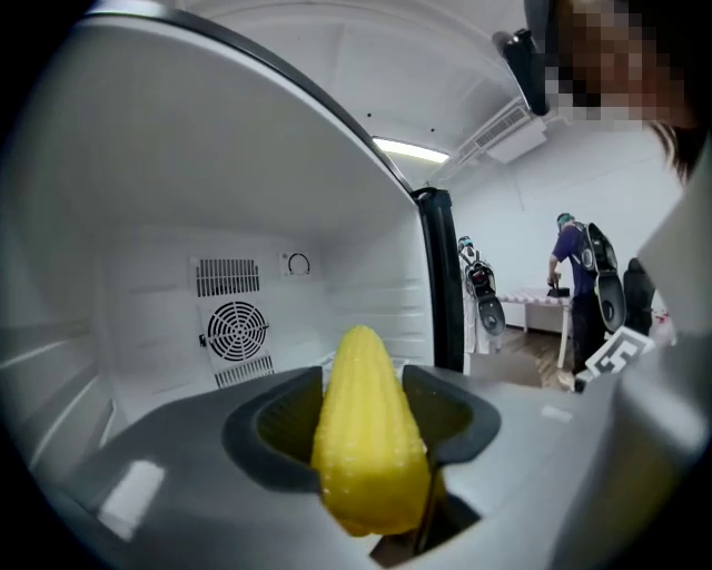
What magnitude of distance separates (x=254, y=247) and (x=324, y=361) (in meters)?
0.250

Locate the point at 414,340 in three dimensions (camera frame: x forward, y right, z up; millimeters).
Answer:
(247, 85, -87)

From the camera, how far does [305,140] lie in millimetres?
96

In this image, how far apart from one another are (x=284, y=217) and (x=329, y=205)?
0.066 metres

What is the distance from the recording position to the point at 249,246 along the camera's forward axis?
0.747 feet

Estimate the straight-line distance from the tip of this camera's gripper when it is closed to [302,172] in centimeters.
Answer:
16.5

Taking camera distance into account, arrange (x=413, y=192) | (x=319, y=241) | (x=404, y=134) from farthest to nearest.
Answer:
(x=404, y=134)
(x=319, y=241)
(x=413, y=192)

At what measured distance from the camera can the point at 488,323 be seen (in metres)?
1.749

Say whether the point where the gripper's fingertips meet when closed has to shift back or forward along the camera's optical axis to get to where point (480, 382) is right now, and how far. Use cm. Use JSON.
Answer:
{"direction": "back", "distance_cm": 4.1}

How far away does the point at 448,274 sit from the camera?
0.232m

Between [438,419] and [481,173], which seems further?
[481,173]

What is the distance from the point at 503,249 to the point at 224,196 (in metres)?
4.022

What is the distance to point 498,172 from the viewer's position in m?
2.475

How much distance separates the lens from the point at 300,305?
0.297 meters

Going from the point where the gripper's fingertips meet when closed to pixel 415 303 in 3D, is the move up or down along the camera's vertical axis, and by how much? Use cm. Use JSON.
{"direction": "up", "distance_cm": 2.5}

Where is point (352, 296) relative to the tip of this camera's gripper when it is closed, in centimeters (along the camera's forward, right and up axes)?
(19.6, -2.2, 3.0)

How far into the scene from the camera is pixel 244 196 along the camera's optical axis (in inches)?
5.53

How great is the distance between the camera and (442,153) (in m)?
2.055

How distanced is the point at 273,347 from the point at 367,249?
22.5 cm

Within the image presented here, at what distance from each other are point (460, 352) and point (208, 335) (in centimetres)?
36.3

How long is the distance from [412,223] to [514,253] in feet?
12.216

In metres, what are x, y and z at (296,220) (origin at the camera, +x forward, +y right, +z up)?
(0.223, -0.090, 0.090)

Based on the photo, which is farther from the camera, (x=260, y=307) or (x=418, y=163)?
(x=418, y=163)

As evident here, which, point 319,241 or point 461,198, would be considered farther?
point 461,198

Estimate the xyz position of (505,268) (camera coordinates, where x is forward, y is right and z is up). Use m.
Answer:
(2.722, 2.898, 0.304)

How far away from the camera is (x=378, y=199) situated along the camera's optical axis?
0.199m

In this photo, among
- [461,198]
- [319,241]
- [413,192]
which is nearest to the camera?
[413,192]
